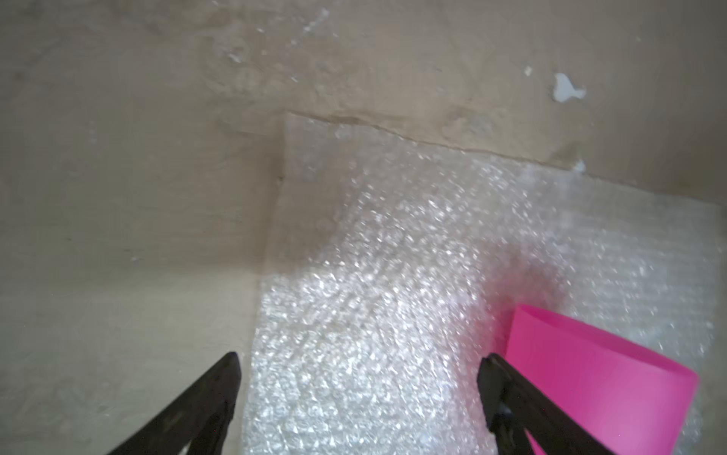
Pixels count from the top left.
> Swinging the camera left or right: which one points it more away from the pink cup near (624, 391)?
Left.
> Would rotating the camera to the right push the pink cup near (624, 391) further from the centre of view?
No.
